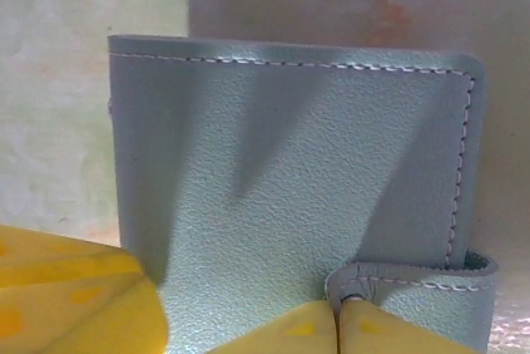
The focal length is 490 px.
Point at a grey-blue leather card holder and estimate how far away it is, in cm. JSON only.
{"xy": [291, 176], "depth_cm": 9.3}
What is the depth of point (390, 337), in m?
0.076
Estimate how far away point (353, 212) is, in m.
0.094
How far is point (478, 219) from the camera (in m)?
0.106
